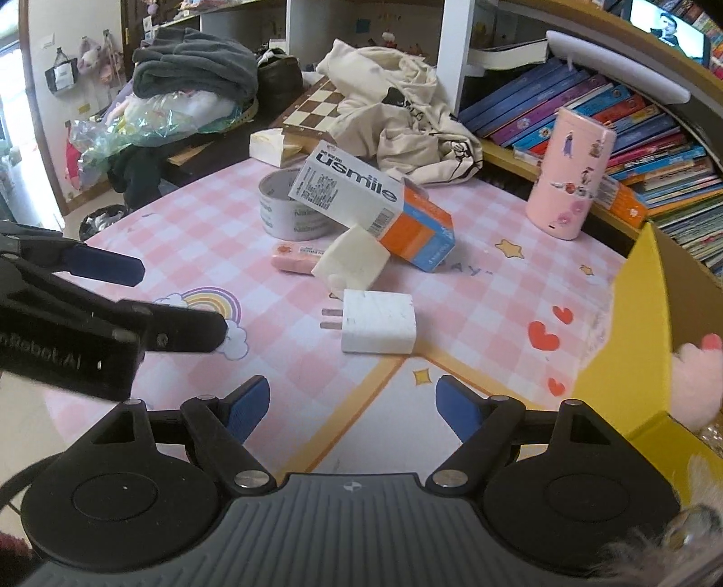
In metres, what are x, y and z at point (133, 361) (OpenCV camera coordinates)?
(-0.056, 0.016, 0.075)

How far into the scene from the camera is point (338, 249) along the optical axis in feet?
0.818

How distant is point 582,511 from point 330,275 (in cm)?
22.7

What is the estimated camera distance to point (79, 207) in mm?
1737

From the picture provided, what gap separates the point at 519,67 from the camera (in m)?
0.359

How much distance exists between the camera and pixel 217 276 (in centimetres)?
28.2

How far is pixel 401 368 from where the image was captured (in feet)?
0.750

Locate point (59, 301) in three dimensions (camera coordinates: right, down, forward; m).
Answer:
(-0.080, 0.000, 0.068)

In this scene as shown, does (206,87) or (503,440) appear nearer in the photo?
(503,440)

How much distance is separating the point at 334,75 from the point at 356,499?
0.483 meters

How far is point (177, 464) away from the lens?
0.183ft

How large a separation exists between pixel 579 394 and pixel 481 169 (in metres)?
0.405

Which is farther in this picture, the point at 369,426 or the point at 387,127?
the point at 387,127

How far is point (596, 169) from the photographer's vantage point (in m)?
0.296

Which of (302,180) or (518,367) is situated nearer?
(518,367)

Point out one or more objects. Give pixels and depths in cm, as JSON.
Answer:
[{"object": "yellow container", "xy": [633, 325], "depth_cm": 15.5}, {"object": "tape roll", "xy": [289, 211], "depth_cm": 29.9}, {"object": "cream block", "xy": [351, 263], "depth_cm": 25.1}, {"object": "pink eraser", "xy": [293, 262], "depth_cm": 27.7}, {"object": "white charger", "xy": [378, 322], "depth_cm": 22.4}, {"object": "pink tumbler", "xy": [572, 174], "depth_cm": 31.3}]

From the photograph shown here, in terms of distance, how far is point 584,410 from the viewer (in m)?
0.074

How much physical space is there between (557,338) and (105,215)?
1560mm
